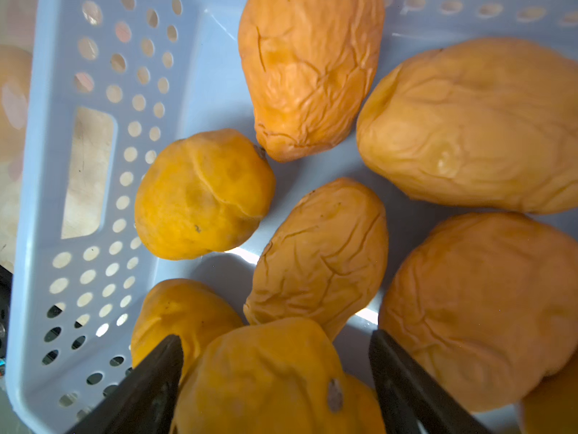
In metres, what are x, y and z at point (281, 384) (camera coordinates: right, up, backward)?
(-0.003, -0.045, -0.072)

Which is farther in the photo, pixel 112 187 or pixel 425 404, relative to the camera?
pixel 112 187

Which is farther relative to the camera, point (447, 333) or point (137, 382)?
point (447, 333)

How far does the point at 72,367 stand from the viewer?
0.150 meters

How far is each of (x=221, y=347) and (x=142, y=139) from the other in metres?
0.129

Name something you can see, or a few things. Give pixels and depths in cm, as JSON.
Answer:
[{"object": "pale blue perforated basket", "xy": [51, 187], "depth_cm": 11.2}]

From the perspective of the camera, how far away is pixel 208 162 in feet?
0.361

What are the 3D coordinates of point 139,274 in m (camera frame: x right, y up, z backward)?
(-0.114, -0.041, -0.180)

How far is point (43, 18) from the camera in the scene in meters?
0.095

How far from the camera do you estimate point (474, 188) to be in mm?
94

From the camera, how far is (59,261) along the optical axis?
12.6cm

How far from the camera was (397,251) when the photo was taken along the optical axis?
142 mm

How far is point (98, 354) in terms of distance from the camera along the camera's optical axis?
0.162 m

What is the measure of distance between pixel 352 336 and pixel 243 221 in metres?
0.098

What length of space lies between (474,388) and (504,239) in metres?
0.052

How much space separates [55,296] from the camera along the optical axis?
130 mm

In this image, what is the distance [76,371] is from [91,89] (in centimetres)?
15.9

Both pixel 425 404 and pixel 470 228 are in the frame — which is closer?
pixel 425 404
